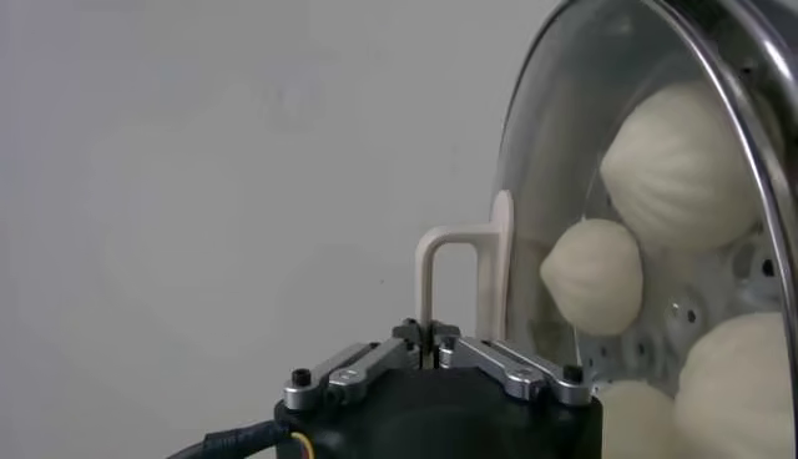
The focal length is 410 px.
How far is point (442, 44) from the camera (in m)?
0.480
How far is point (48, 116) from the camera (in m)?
0.483
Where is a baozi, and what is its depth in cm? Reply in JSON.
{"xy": [594, 276], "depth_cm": 25.8}
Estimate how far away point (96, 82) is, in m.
0.481
